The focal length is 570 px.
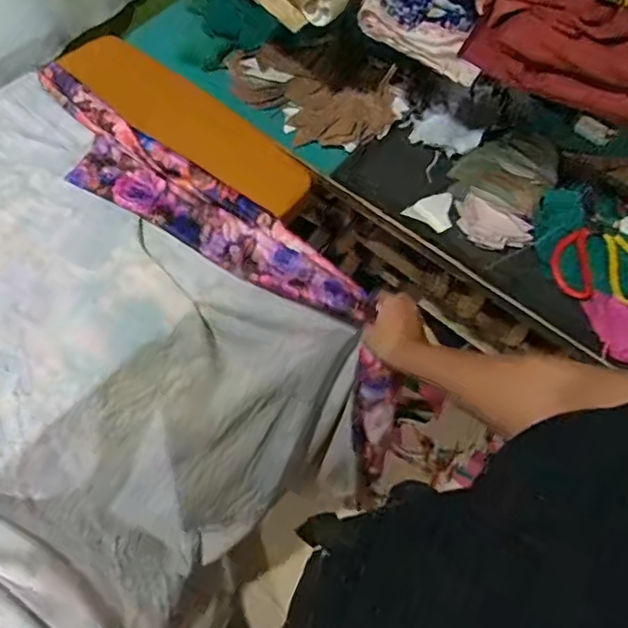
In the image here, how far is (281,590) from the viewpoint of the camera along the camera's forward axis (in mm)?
1223

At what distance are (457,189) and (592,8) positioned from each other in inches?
13.67

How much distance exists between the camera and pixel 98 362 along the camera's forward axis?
641mm

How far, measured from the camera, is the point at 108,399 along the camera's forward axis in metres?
0.650

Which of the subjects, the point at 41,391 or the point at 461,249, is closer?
the point at 41,391

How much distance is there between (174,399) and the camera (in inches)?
28.05

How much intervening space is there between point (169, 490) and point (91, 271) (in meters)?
0.311

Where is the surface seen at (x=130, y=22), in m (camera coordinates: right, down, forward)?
(-0.371, -0.592, 1.051)

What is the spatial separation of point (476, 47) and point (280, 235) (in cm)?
31.6

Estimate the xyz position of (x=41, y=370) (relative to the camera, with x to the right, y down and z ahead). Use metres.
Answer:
(-0.303, 0.061, 0.623)

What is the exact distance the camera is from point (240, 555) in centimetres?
126.8

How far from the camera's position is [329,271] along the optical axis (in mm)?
725

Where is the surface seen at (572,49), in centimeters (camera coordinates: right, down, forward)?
(26.0, -26.9, 56.8)

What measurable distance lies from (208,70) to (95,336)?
0.563 meters

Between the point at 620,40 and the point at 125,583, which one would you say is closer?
the point at 620,40

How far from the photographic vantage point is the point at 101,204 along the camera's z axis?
71.3 cm

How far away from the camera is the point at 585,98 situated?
607mm

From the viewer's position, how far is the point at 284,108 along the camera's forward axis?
3.115 ft

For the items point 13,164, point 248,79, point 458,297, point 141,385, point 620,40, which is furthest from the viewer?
point 458,297

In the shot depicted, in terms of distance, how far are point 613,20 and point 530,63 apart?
0.081m

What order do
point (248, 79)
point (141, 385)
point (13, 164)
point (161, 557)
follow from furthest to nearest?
point (248, 79), point (161, 557), point (13, 164), point (141, 385)

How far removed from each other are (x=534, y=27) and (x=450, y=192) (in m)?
0.326
